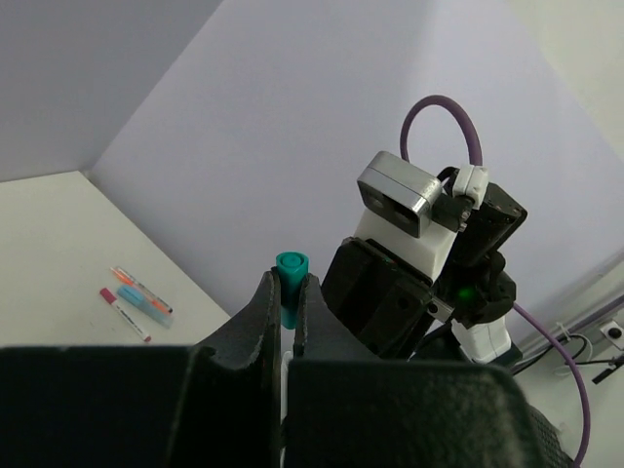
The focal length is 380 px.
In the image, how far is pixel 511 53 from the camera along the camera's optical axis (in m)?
0.750

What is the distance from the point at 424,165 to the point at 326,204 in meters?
0.229

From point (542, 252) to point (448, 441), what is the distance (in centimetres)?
96.9

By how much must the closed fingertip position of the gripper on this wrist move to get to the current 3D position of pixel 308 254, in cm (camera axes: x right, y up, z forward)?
(0.1, -2.5, 74.7)

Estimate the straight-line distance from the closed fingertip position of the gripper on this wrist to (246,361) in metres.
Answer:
0.081

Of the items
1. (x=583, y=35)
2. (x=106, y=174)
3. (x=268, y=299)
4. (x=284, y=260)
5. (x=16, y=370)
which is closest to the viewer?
(x=16, y=370)

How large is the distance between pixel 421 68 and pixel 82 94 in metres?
0.642

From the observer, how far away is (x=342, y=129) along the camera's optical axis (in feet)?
2.672

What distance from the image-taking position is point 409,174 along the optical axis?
0.203 m

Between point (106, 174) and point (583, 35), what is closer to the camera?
point (583, 35)

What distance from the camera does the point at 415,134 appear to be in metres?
0.806

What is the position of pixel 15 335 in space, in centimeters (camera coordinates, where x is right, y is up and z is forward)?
(-40.2, -13.5, 51.3)

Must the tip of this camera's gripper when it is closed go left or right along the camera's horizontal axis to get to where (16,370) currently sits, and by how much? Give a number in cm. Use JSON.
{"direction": "left", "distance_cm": 2.1}

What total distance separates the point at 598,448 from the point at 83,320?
51.98 inches

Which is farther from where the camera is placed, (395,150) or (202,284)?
(202,284)

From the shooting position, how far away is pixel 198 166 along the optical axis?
869 mm

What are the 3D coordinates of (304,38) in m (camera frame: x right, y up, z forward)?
(-0.012, 0.404, 0.774)

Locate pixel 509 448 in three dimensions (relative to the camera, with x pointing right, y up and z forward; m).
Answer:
(0.016, -0.017, 0.030)

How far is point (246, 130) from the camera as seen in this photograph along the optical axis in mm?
836

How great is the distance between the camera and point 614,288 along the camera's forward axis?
2.741 ft

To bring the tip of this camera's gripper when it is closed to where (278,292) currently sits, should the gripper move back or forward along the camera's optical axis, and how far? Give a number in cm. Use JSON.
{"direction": "back", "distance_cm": 2.7}

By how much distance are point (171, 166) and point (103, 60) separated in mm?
274

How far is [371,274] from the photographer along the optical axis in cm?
23.4

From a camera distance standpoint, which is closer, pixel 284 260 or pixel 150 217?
pixel 284 260

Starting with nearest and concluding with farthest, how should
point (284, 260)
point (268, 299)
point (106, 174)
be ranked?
point (268, 299) → point (284, 260) → point (106, 174)

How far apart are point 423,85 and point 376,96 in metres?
0.096

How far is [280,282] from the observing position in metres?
0.132
